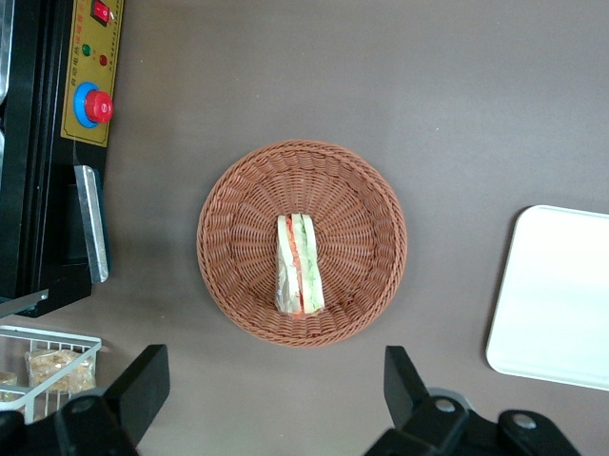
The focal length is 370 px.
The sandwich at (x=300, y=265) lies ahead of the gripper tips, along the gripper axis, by 31.5 cm.
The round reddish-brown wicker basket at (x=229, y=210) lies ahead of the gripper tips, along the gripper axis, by 39.3 cm.
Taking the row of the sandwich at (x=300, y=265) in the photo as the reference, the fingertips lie below it.
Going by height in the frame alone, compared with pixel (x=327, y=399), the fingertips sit higher.
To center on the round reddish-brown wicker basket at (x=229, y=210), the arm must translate left.
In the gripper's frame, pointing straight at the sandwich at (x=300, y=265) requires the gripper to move down.
